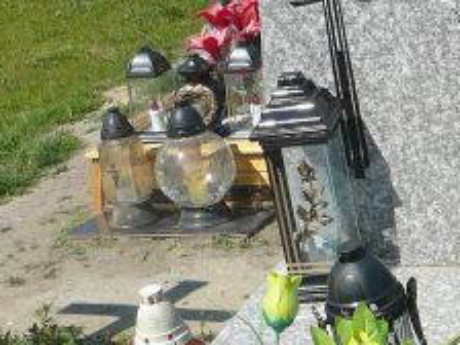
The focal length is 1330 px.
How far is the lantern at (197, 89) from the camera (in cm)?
351.6
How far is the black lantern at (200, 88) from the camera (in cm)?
351.6
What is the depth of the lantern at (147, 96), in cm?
361.0
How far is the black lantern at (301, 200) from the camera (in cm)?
229.7
